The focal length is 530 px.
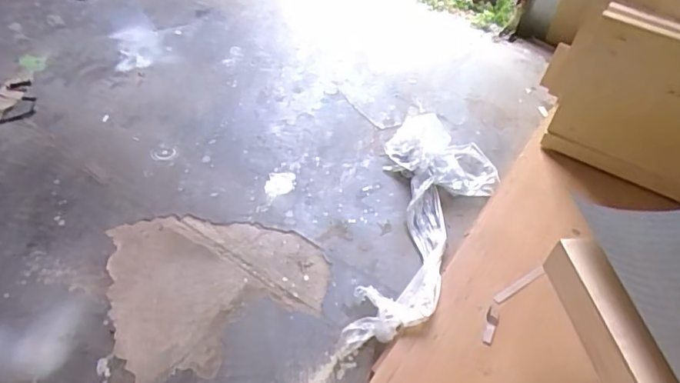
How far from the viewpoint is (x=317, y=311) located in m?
1.659

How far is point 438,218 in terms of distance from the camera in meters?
1.954

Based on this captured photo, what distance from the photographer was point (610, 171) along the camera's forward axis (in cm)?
210.0

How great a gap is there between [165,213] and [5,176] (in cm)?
58.5

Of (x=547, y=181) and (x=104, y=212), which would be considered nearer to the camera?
(x=104, y=212)

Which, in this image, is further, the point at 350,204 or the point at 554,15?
the point at 554,15

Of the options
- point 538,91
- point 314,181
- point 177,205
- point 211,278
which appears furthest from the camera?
point 538,91

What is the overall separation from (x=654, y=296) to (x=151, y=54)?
2.166m

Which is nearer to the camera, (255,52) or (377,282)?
(377,282)

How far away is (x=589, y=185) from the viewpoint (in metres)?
2.051

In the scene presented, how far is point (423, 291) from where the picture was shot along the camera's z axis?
167.3 cm

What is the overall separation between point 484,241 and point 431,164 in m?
0.370

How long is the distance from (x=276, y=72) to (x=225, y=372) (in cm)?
144.7

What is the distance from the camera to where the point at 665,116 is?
1860 millimetres

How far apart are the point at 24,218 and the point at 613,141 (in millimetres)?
2105

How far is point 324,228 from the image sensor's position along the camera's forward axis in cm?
191.3

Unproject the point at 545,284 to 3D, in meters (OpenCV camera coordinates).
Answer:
(0.686, 0.311, 1.767)

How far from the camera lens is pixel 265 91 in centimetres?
242.2

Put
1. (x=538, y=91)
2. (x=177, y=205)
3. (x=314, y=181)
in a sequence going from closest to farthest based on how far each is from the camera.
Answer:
(x=177, y=205) < (x=314, y=181) < (x=538, y=91)

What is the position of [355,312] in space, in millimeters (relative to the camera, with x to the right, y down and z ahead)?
(49, 378, 1653)

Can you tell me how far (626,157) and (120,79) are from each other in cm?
209.5

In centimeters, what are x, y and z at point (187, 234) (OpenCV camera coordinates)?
(-52.0, 14.8, 180.4)

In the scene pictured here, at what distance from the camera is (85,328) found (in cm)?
150.1
